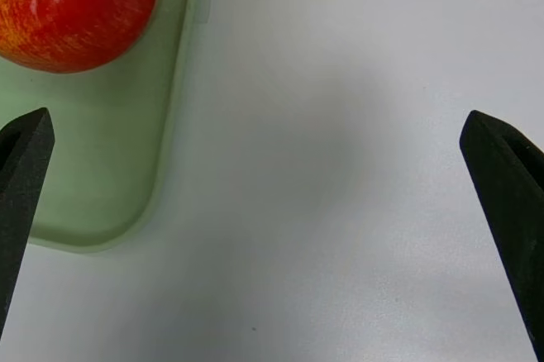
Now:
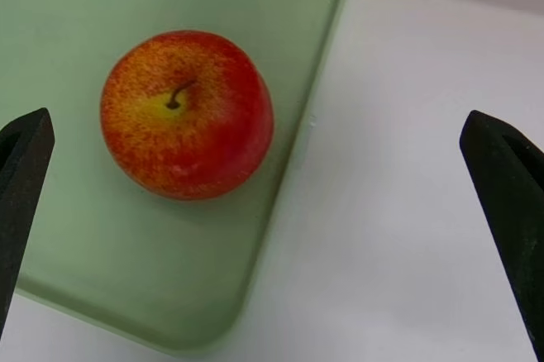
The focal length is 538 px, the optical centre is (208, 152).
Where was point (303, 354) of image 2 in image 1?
[233, 230]
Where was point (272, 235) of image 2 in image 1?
[181, 103]
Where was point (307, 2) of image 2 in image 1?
out of view
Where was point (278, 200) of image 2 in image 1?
[181, 61]
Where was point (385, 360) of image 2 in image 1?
[325, 221]
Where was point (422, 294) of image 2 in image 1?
[358, 140]
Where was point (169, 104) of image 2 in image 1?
out of view
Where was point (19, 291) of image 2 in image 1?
out of view
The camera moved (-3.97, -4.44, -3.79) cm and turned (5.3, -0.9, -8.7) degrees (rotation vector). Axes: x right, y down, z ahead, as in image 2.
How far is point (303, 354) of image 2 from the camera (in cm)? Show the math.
Same point in image 1: (233, 230)
Lens distortion: small
With the camera's turn undone = (233, 230) rotated by (-5.3, 0.9, 8.7) degrees = (226, 285)
Shift in x = 226 - 303 = -77 px
Pixels from centre = 226 - 208 = 18 px
Depth = (focal length * move right - pixels from centre * move ahead) / shift = (538 * (-3.97) - 18 * (-3.79)) / (-77) = (-2135.86 - (-68.22)) / (-77) = -2067.64 / (-77) = 26.9 cm
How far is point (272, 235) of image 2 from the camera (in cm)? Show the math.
Same point in image 1: (181, 103)
Lens distortion: small
With the camera's turn undone = (181, 103) rotated by (-5.3, 0.9, 8.7) degrees = (193, 150)
Shift in y = 150 - 235 = -85 px
Pixels from centre = 150 - 152 = -2 px
Depth = (focal length * move down - pixels from centre * move ahead) / shift = (538 * (-4.44) - (-2) * (-3.79)) / (-85) = (-2388.72 - 7.58) / (-85) = -2396.3 / (-85) = 28.2 cm
